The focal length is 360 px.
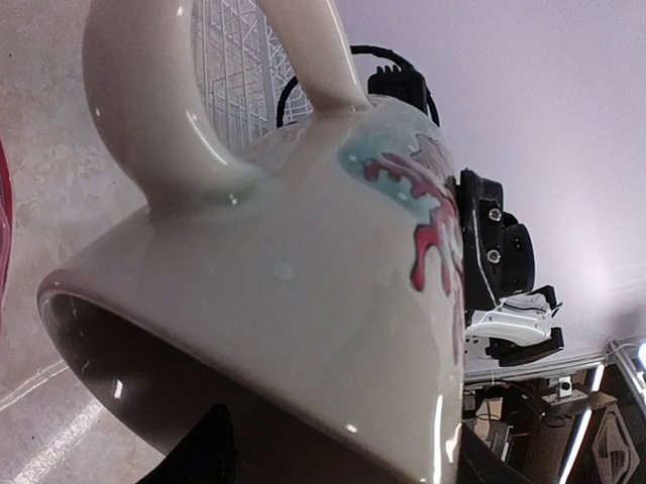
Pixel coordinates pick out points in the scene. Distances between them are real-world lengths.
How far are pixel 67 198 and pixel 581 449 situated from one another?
4872mm

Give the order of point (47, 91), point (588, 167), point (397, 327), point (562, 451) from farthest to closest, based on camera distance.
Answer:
point (562, 451), point (588, 167), point (47, 91), point (397, 327)

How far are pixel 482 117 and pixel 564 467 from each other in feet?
15.52

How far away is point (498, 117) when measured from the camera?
63.2cm

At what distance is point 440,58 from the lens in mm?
626

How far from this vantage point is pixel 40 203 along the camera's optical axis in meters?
0.20

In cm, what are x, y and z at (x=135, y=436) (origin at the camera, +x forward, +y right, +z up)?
(24.4, -16.1, -16.5)

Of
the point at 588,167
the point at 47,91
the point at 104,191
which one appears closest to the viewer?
the point at 47,91

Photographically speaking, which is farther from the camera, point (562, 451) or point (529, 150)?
point (562, 451)

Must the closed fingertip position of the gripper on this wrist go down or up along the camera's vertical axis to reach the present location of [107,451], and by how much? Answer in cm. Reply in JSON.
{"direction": "down", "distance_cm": 11.5}

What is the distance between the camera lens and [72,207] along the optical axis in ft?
0.74

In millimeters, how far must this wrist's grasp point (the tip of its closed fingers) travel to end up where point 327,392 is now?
53

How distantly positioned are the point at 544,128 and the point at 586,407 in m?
0.69

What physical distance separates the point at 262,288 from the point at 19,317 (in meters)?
0.23

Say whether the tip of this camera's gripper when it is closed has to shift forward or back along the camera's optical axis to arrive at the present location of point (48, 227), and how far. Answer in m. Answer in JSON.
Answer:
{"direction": "forward", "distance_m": 0.109}

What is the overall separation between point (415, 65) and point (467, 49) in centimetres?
11.5

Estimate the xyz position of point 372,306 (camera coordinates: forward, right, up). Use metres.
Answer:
(0.061, 0.008, -0.011)

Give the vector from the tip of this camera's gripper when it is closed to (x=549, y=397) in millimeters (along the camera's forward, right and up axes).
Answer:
(683, 616, -375)

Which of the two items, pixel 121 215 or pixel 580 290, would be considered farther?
pixel 580 290

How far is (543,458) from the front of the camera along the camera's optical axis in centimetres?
325.9

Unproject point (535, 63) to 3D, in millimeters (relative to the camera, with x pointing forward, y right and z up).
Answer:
(570, 427, 363)

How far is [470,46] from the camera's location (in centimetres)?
60.0

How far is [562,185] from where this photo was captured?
24.92 inches

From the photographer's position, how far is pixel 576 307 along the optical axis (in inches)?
27.76

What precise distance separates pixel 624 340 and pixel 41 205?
115.0cm

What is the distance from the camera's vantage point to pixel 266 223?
0.07 metres

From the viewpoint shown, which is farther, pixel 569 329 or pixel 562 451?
pixel 562 451
